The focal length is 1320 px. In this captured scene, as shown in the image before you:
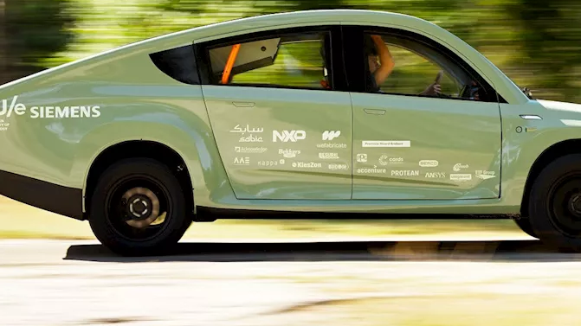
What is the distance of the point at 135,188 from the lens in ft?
29.1

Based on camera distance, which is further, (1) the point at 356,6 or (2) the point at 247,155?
(1) the point at 356,6

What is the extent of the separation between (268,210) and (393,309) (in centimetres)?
227

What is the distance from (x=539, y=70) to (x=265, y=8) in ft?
9.83

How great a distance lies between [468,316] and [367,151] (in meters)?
2.53

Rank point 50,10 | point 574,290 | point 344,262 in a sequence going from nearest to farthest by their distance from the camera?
point 574,290
point 344,262
point 50,10

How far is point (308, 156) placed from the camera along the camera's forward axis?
8.76 m

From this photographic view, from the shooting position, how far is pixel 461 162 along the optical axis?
28.7ft

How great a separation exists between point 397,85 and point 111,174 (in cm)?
200

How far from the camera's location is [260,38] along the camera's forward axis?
29.4ft

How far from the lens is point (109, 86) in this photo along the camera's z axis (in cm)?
885

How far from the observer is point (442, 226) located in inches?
441

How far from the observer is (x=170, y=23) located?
13967 mm

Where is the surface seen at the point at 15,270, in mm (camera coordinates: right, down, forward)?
(-1729, 673, 8420)

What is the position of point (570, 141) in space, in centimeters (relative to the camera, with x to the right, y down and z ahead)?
(189, -15, 884)

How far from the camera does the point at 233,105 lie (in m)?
8.79

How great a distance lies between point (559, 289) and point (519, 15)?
22.6 ft

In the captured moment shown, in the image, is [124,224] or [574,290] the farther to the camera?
[124,224]

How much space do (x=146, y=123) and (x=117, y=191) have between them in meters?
0.51

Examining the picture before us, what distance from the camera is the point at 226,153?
346 inches

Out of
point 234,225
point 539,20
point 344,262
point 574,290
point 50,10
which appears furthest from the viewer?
point 50,10

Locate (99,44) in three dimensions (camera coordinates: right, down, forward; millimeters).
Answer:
(-2076, -1290, 14407)

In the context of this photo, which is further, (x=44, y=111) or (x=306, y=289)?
(x=44, y=111)
